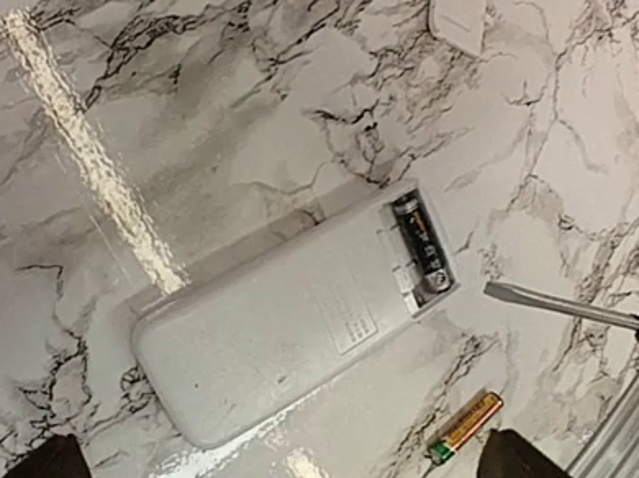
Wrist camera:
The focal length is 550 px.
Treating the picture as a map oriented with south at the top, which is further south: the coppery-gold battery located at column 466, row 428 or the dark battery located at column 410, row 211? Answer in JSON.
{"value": "the dark battery"}
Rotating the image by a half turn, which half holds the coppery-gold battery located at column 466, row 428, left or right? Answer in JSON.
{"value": "left"}
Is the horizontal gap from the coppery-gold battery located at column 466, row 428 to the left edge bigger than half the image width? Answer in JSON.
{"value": "yes"}
